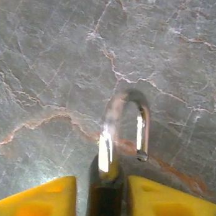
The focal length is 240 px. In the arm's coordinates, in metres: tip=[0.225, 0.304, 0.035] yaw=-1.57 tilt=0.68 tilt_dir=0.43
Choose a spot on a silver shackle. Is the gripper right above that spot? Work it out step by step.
Silver shackle: pixel (143, 130)
Where the gripper would land: (103, 188)
Offset right in the image ≈ 0.013 m
Offset up in the image ≈ 0.023 m
Image right, in the arm's axes = (cos(yaw), sin(yaw)) = (cos(-1.57), sin(-1.57)) = (0.001, -1.000)
Image up, in the arm's axes = (-sin(yaw), cos(yaw)) = (1.000, 0.001)
Move = offset right × image right + offset up × image up = 0.013 × (0.001, -1.000) + 0.023 × (1.000, 0.001) = (0.023, -0.013) m
Target = tip + move = (0.225, 0.304) + (0.023, -0.013) = (0.248, 0.291) m
Distance to move = √(0.023² + (-0.013)²) = 0.026 m
Lined up (within 0.02 m)? 0.026 ≥ 0.02, so no
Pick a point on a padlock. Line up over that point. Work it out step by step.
Padlock: pixel (105, 204)
Where the gripper would land: (103, 188)
Offset right in the image ≈ 0.003 m
Offset up in the image ≈ -0.004 m
Image right, in the arm's axes = (cos(yaw), sin(yaw)) = (cos(-1.57), sin(-1.57)) = (0.001, -1.000)
Image up, in the arm's axes = (-sin(yaw), cos(yaw)) = (1.000, 0.001)
Move = offset right × image right + offset up × image up = 0.003 × (0.001, -1.000) + (-0.004) × (1.000, 0.001) = (-0.004, -0.003) m
Target = tip + move = (0.225, 0.304) + (-0.004, -0.003) = (0.221, 0.301) m
Distance to move = √((-0.004)² + (-0.003)²) = 0.005 m
Lined up to begin with (within 0.02 m)? 0.005 < 0.02, so yes
